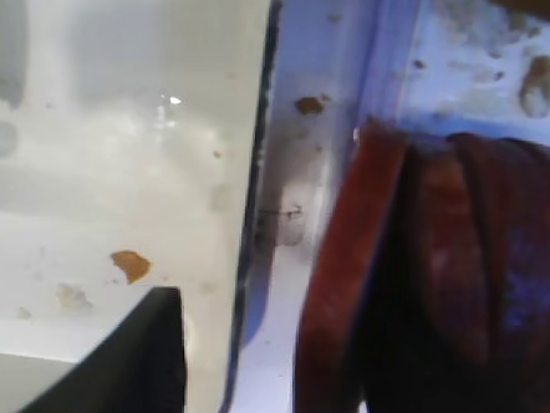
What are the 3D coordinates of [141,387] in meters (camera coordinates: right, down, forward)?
(-0.020, 0.026, 0.091)

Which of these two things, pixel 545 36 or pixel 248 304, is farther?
pixel 248 304

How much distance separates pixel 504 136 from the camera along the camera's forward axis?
0.500 feet

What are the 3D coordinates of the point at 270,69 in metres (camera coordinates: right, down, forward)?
(-0.001, -0.028, 0.123)

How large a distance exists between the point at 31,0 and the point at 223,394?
0.108m

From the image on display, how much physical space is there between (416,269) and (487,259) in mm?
12

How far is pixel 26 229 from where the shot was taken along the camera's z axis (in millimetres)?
170

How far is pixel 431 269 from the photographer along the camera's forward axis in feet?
0.337

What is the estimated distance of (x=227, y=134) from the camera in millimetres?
154

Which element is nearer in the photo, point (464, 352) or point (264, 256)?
point (464, 352)

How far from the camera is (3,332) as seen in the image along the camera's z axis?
18.7 cm

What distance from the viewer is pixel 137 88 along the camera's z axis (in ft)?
0.491

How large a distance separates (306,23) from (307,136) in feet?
0.095

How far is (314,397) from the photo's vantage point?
0.355ft

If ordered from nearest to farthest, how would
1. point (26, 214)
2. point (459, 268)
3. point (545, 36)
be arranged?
point (459, 268) → point (545, 36) → point (26, 214)

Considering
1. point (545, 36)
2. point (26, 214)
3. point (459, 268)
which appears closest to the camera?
point (459, 268)

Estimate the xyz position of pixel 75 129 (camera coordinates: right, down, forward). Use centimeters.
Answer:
(-5.1, -2.0, 15.6)

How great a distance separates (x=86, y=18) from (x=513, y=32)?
10.1cm

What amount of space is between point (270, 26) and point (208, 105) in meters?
0.036

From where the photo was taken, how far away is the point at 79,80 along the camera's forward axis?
14.9 centimetres

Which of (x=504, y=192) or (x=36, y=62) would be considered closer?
(x=504, y=192)

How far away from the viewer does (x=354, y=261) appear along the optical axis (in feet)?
0.338

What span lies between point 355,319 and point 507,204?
33 mm
